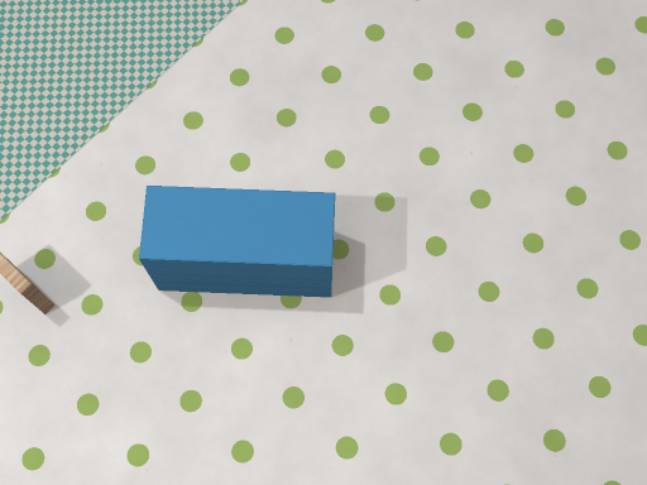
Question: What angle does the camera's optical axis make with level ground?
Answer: 72°

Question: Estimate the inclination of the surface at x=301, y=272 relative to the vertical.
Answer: 0°

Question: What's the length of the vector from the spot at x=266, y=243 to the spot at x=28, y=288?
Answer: 17.3 cm

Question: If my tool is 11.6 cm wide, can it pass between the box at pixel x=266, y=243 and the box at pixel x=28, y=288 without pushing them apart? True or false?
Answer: False

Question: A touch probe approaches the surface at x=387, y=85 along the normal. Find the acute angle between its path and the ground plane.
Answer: 90°

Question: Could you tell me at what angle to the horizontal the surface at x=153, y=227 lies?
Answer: 0°

